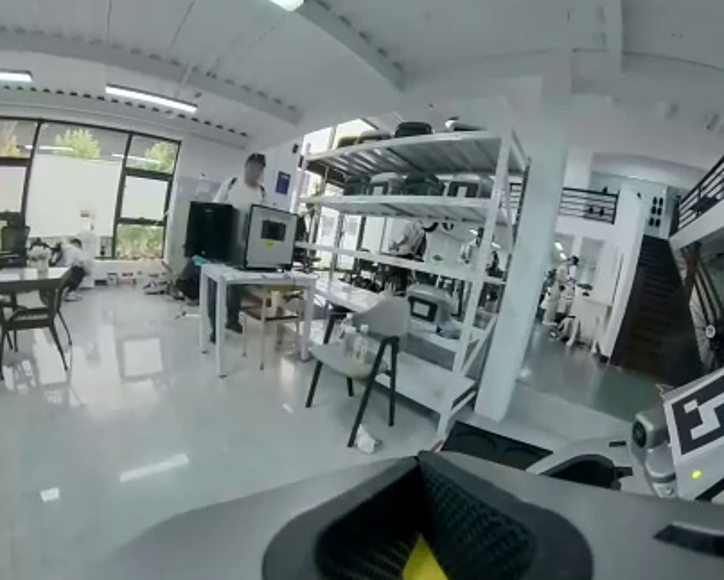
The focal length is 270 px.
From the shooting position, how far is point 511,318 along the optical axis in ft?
5.674

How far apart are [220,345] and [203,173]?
14.798 ft

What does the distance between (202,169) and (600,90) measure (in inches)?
239.29

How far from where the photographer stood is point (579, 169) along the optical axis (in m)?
5.809

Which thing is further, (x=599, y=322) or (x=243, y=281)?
(x=599, y=322)

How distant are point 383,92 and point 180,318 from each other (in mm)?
3467

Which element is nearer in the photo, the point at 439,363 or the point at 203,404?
the point at 203,404

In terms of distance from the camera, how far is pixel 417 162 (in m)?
2.220

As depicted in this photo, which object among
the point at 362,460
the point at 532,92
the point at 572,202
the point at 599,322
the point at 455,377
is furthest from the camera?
the point at 572,202

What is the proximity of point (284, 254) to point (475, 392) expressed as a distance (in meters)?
1.966

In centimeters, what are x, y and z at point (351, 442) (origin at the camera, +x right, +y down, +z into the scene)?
(-9.0, 87.0, 143.3)

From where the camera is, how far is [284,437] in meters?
1.473

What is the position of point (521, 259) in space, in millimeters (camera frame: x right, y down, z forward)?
(1104, -236, 1681)

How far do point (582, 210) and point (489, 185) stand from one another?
715.4 centimetres

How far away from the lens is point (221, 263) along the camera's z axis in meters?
2.312

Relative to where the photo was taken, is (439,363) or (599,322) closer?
(439,363)

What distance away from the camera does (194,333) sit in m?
2.785

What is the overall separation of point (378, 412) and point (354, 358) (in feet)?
1.915

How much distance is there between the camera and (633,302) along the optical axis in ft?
7.571

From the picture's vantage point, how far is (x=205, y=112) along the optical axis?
414.0 cm

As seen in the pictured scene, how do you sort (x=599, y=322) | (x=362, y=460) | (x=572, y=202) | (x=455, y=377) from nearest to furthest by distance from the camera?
(x=362, y=460), (x=455, y=377), (x=599, y=322), (x=572, y=202)

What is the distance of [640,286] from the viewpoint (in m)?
2.258

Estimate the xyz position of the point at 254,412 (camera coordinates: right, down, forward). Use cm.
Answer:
(-72.6, 77.2, 166.5)
